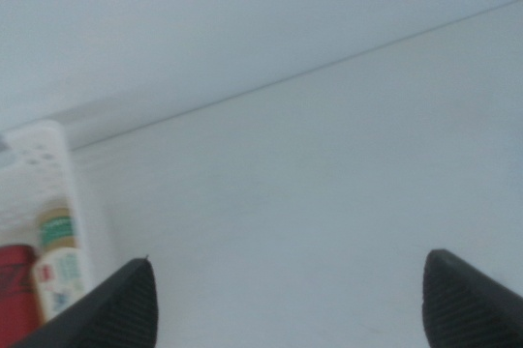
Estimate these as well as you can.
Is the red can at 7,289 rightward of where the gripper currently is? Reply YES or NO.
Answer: NO.
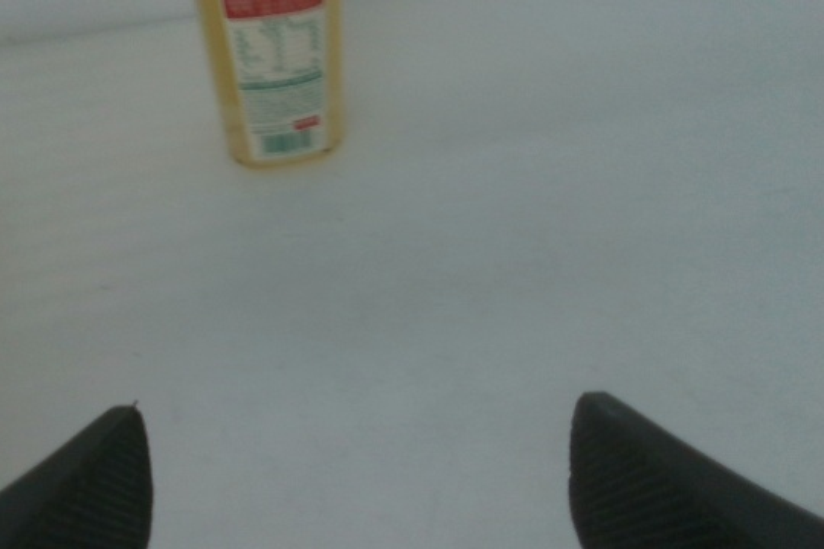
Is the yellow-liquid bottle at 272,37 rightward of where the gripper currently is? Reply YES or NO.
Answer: NO.
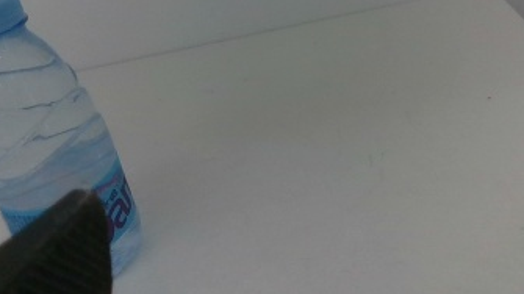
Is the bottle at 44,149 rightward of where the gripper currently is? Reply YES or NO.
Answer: NO.
